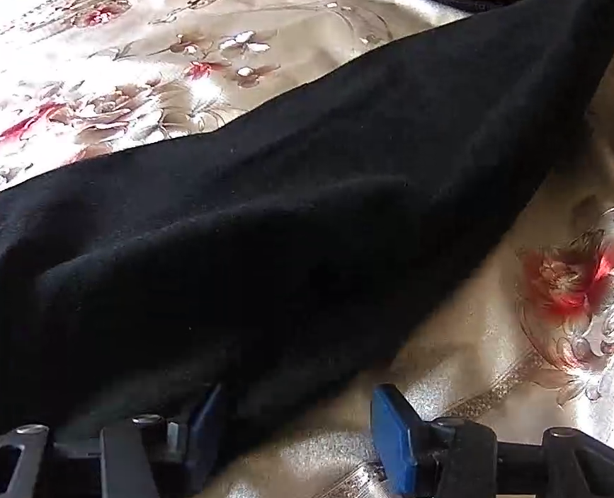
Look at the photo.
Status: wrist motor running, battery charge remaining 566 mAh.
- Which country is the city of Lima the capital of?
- Peru
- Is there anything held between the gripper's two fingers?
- No, nothing is held
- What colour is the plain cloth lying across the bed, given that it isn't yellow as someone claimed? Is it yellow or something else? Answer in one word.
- Black
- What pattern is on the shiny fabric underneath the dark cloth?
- It has a pattern of flowers with thin stems and some red petals.
- I'd like the distance from the camera to the floral satin bedspread @ column 224, row 15. Measure in cm. Tell me briefly.
- Roughly 49.1 centimeters from the viewpoint.
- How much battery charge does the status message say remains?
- The status message says 566 mAh of charge remains.
